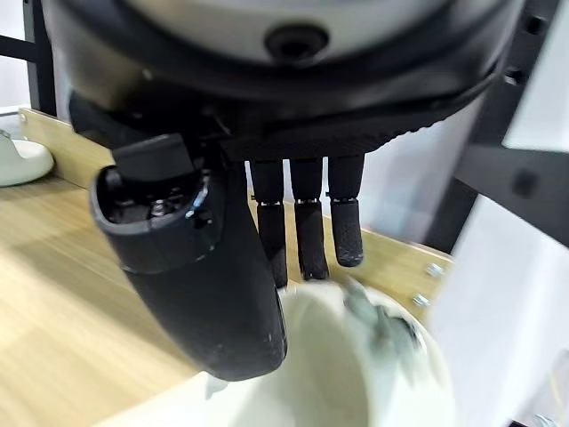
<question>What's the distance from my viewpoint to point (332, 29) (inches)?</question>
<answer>1.6 in</answer>
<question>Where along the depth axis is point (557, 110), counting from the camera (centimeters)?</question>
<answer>17.7 cm</answer>
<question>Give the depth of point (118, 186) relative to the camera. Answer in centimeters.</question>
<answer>6.0 cm</answer>
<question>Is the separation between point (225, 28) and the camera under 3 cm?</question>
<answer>No</answer>
